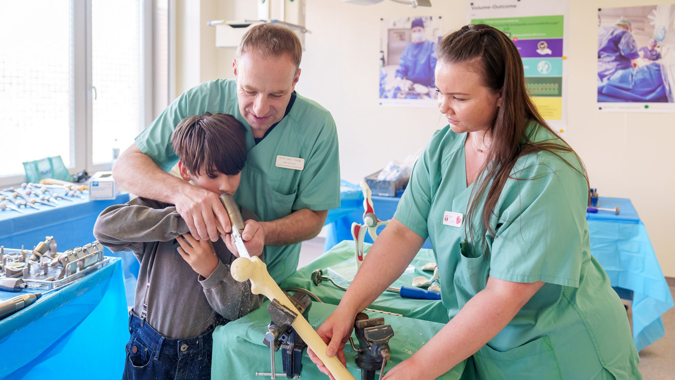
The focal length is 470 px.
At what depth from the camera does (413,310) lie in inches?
57.2

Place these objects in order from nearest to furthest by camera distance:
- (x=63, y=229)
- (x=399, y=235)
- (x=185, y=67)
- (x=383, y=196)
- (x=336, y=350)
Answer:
1. (x=336, y=350)
2. (x=399, y=235)
3. (x=63, y=229)
4. (x=383, y=196)
5. (x=185, y=67)

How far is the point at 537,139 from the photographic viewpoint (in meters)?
1.10

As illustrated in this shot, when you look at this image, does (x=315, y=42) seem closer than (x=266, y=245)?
No

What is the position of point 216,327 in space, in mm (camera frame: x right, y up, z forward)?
(-307, -350, 1198)

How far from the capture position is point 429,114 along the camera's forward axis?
4.38m

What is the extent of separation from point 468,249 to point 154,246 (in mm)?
859

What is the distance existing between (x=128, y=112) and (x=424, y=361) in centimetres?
380

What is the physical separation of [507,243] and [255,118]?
80 cm

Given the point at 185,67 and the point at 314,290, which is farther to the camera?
the point at 185,67

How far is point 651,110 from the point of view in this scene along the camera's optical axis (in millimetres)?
3775

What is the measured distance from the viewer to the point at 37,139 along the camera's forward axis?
322 centimetres

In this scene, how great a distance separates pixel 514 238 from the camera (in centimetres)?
101

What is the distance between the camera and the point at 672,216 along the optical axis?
3.82 metres

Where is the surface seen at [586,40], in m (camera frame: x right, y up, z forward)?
(2.05, 1.23, 3.89)

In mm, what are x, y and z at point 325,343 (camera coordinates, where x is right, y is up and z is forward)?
(-27, -362, 1117)

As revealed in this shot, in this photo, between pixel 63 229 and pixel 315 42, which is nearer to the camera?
pixel 63 229

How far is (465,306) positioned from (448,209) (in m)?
0.28

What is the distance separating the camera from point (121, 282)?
178 centimetres

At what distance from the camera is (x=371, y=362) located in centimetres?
100

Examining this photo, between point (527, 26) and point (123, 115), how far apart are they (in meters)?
3.51

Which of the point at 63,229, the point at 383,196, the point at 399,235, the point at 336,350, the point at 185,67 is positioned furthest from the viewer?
the point at 185,67

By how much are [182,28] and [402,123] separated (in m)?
2.24
